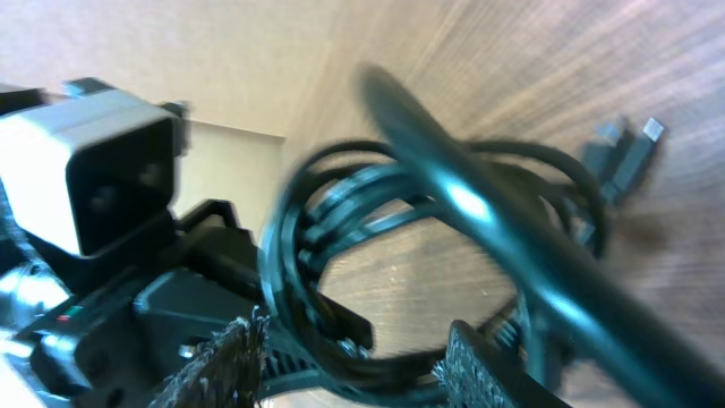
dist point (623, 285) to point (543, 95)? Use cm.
10.9
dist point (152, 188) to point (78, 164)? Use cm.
3.1
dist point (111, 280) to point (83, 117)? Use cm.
6.1
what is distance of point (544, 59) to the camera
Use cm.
21.0
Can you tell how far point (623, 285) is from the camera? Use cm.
15.7
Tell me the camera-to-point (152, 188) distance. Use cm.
12.9
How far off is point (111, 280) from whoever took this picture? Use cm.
13.5
